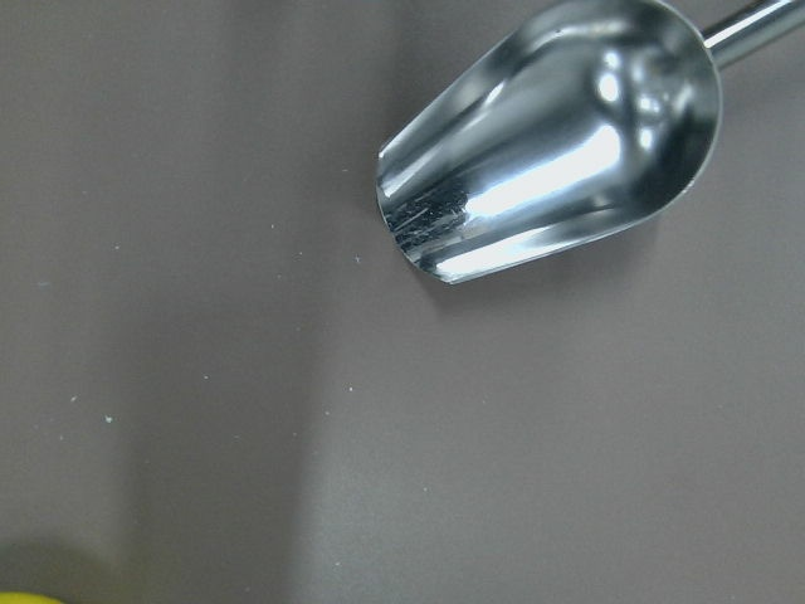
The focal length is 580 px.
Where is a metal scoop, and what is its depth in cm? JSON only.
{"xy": [552, 140], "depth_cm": 25.6}
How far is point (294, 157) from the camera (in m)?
0.278
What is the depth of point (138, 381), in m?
0.282
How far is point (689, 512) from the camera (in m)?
0.290
